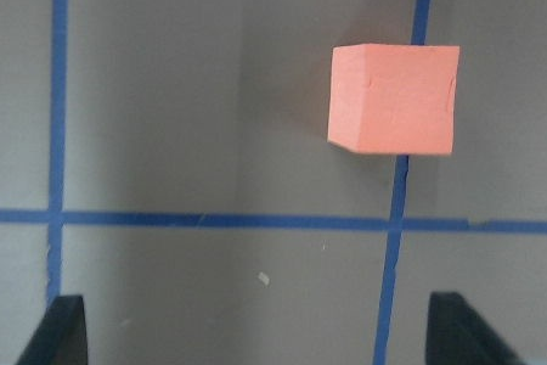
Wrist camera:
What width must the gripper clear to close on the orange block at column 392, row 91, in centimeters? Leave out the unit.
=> 7.9
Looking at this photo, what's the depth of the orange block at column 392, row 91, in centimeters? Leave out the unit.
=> 32.4
